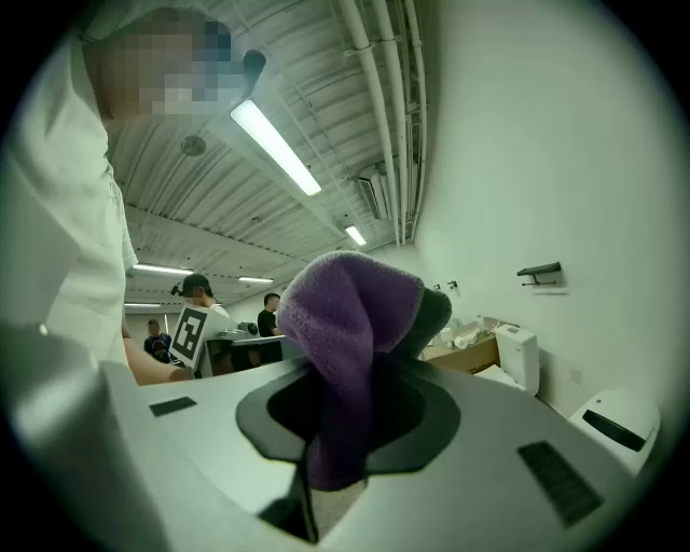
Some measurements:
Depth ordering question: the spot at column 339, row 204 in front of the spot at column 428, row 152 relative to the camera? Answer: No.
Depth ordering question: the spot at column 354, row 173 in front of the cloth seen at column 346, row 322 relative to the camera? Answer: No.
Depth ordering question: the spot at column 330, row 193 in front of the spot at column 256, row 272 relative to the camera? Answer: Yes.
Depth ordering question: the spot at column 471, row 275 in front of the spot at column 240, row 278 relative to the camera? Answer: Yes.
